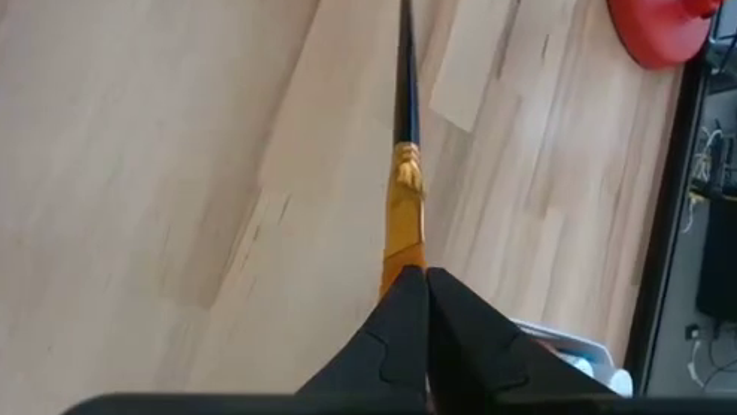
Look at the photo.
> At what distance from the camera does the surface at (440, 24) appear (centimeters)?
about 33.5cm
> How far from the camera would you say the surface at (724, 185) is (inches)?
about 84.6in
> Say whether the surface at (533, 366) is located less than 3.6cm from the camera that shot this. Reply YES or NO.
NO
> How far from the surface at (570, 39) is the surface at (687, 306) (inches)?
about 85.6in
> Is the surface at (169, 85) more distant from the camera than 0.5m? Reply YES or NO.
NO
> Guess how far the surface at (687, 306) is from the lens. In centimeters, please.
about 208.0cm
